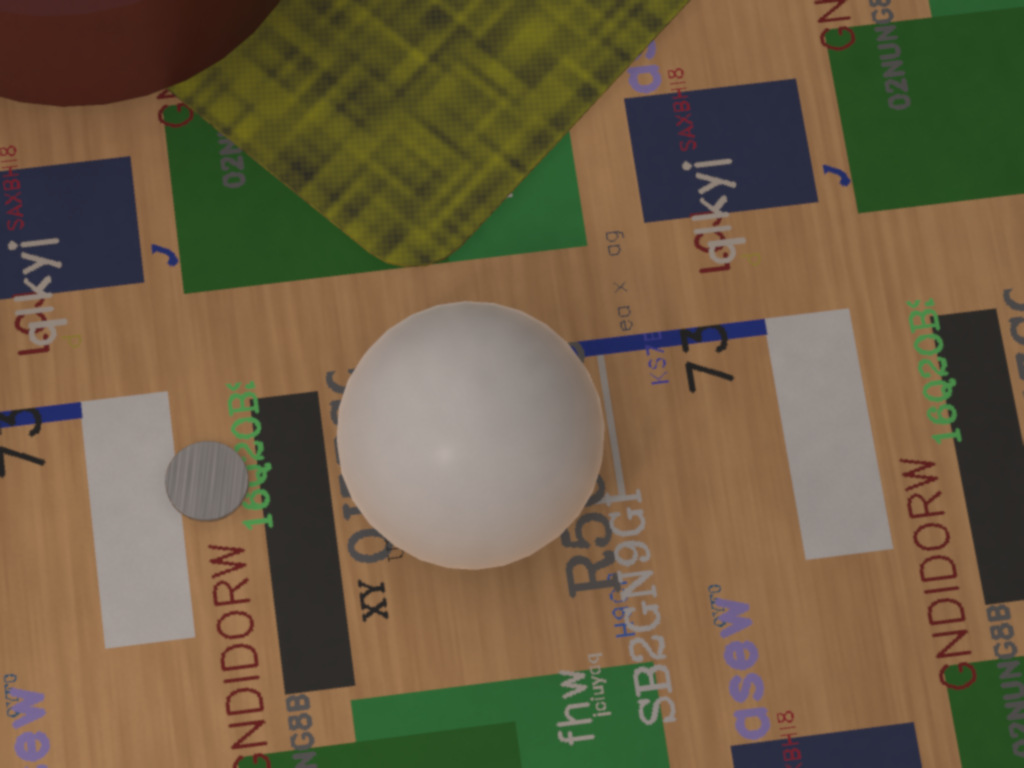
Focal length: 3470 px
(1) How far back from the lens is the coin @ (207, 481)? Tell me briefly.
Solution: Looks like 0.778 m.
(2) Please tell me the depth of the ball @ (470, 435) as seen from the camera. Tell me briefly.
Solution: Somewhere near 0.725 m.
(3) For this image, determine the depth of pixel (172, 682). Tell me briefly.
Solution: Close to 0.764 m.
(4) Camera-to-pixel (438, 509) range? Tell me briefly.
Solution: Looks like 0.731 m.
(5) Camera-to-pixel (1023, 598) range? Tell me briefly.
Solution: 0.776 m, roughly.
